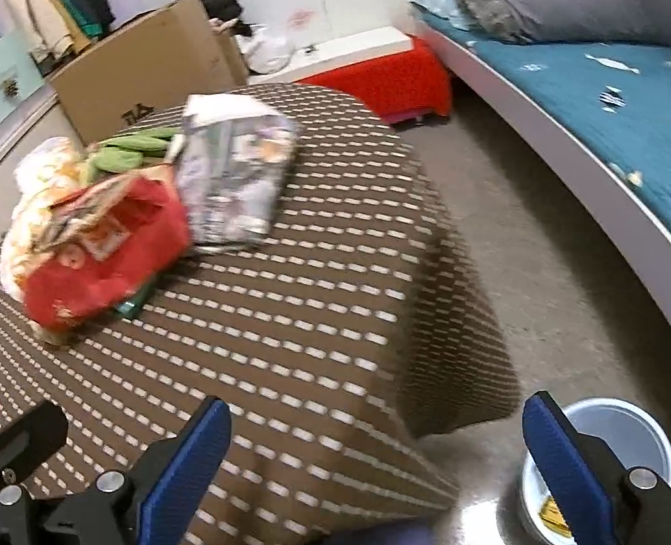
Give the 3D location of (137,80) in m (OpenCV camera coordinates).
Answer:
(-0.555, -0.526, 0.916)

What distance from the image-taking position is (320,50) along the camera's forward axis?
1446 millimetres

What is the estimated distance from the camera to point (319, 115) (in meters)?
0.310

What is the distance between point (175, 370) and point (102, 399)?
0.053m

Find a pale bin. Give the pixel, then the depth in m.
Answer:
(631, 436), 0.469 m

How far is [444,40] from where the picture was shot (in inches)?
49.69

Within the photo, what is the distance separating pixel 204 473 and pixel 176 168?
0.804ft

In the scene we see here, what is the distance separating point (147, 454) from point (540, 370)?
0.886 metres

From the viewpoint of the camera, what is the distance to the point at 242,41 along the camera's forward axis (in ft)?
4.301

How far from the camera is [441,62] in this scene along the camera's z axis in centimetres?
139.6

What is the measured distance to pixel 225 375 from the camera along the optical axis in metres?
0.172

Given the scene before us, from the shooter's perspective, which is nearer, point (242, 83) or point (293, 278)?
point (293, 278)

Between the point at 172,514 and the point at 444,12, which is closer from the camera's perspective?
the point at 172,514

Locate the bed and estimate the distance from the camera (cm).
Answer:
[668,104], 65.6 cm

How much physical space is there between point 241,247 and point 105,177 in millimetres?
131

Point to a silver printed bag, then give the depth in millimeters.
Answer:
(239, 174), 250 millimeters

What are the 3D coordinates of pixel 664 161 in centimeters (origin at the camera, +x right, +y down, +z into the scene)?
(59.8, -21.7, 53.4)

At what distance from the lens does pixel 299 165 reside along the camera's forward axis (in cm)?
26.5

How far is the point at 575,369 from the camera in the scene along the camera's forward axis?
762mm

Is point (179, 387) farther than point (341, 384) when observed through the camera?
Yes
